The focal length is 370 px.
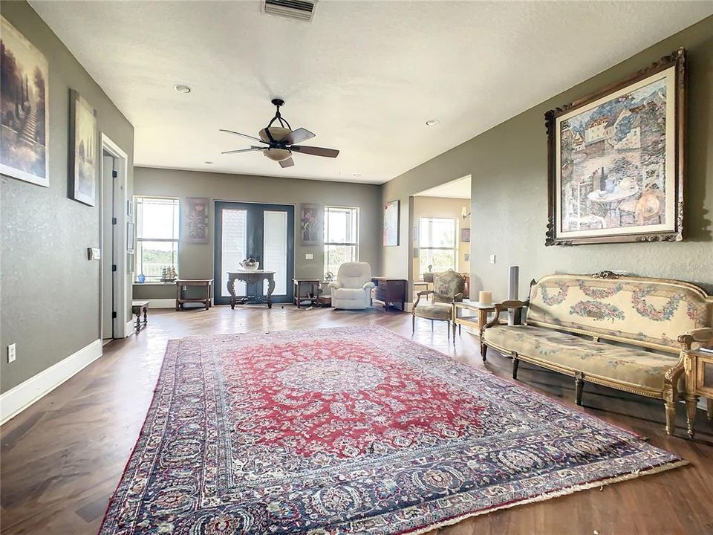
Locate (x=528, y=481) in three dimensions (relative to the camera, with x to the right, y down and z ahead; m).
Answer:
(0.81, 1.01, 1.73)

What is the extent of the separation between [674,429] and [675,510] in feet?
3.24

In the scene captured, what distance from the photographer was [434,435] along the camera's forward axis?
7.13 ft

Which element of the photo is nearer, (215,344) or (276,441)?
(276,441)

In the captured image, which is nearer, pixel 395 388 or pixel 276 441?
pixel 276 441

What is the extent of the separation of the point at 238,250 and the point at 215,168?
1862 mm

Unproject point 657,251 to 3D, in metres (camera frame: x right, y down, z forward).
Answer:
(2.52, -0.13, 3.07)

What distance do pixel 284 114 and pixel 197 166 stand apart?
3.67 metres

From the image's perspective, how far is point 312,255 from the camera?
8.73m

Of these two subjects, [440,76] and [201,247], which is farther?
[201,247]

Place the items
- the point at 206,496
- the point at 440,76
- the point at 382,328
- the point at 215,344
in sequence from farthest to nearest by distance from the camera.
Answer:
the point at 382,328, the point at 215,344, the point at 440,76, the point at 206,496

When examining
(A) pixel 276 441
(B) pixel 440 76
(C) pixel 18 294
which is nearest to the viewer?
(A) pixel 276 441

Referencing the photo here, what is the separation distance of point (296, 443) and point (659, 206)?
130 inches

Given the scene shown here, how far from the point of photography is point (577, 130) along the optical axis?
371cm

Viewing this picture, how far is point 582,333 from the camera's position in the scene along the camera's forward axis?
11.0 ft

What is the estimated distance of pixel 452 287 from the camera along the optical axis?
548 cm

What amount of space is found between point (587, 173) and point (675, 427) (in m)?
2.33

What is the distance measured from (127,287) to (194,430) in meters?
3.51

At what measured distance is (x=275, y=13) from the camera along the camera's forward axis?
265 cm

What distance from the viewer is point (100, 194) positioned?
13.1ft

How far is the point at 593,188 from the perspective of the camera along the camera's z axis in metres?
3.55

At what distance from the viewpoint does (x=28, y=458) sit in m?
1.89

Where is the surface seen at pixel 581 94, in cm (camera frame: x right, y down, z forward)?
(229, -176, 373)
